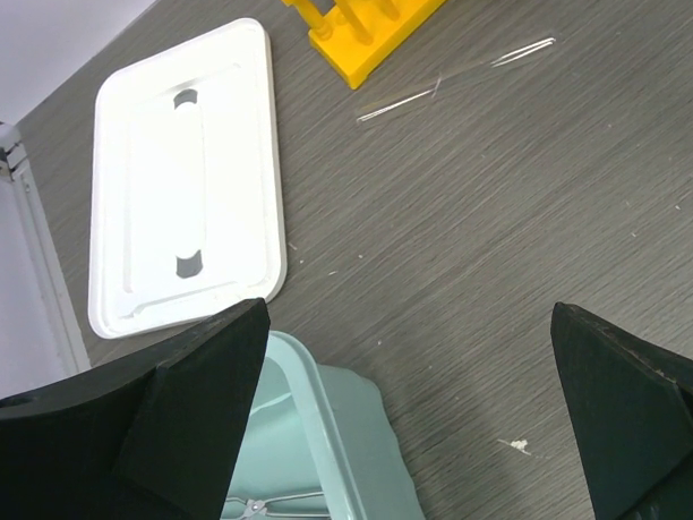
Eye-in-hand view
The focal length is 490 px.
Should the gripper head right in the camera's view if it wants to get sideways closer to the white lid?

no

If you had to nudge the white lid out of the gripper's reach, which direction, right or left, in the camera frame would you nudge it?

left

